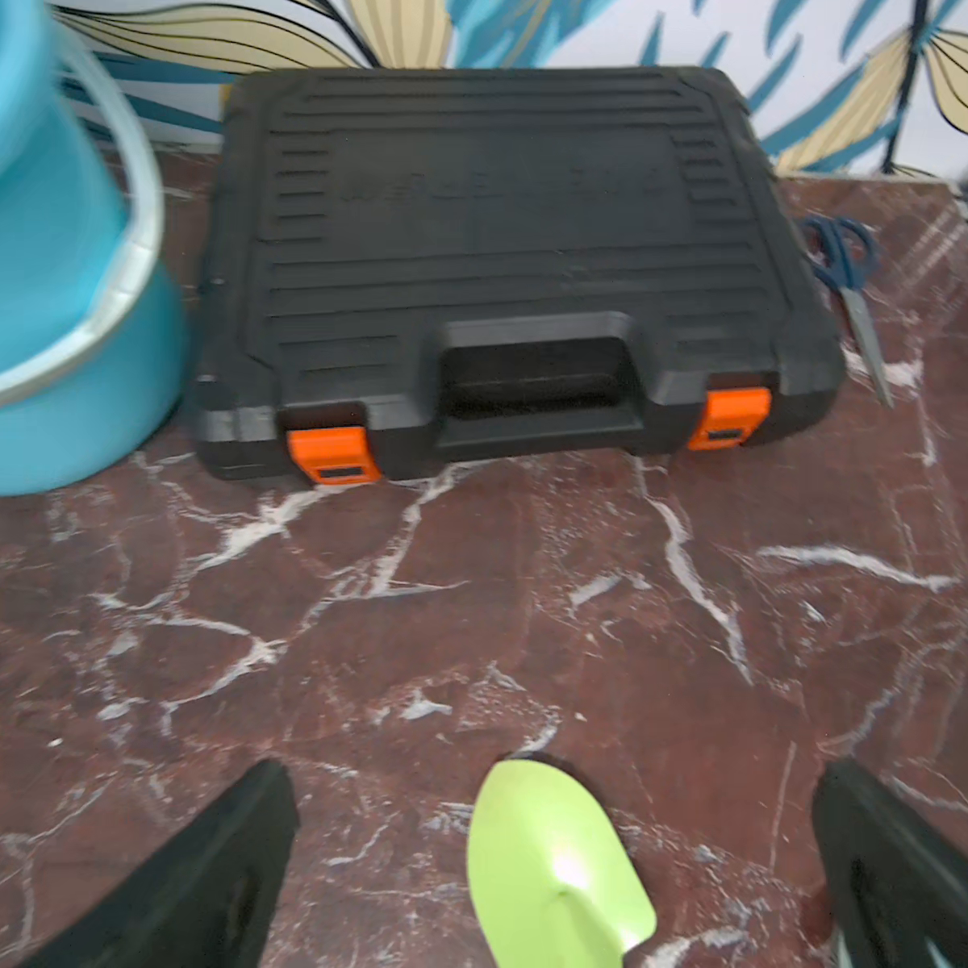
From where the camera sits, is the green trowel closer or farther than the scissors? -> Closer.
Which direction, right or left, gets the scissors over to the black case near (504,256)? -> Left.
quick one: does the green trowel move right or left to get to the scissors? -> Right.
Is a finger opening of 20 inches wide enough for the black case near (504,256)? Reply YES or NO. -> YES.
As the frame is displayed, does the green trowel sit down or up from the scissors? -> Down.
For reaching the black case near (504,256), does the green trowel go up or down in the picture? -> Up.
